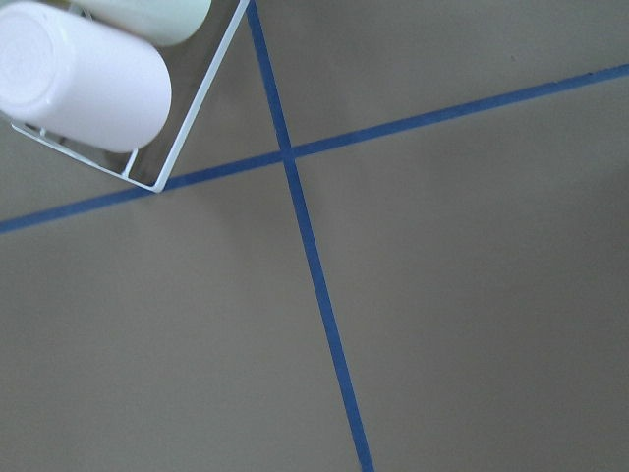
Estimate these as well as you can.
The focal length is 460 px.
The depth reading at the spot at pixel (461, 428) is 36 centimeters.
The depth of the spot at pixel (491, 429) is 36 centimeters.
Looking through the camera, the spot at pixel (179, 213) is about 38 centimeters away.
